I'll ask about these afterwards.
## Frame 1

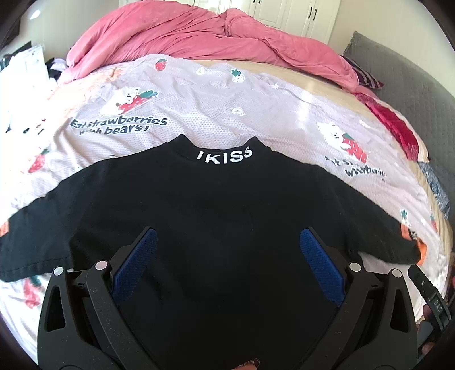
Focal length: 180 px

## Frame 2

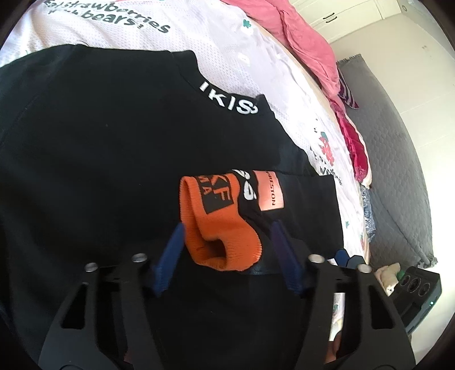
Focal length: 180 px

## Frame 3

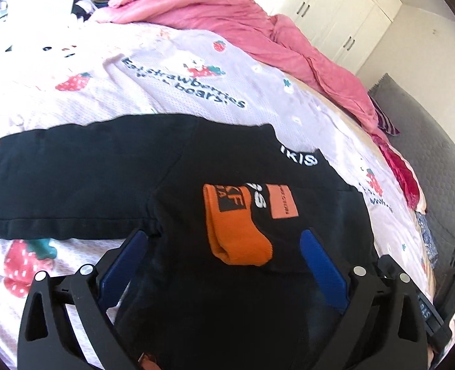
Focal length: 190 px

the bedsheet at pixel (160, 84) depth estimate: 0.28 m
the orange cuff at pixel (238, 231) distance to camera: 0.18 m
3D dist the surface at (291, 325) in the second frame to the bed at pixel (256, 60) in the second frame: 0.48 m
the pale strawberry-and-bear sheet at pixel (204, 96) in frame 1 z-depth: 0.39 m
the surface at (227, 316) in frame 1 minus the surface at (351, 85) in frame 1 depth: -0.64 m
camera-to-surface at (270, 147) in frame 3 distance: 0.29 m
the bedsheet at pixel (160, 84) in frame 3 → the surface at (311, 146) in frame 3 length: 0.33 m
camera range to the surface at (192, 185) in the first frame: 0.24 m
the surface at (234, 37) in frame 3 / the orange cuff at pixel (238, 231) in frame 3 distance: 0.88 m
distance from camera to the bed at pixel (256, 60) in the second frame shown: 0.31 m
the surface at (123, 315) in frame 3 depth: 0.09 m
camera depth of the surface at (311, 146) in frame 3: 0.38 m
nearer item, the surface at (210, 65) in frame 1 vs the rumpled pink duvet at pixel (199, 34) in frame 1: the surface at (210, 65) in frame 1
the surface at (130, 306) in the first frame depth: 0.13 m
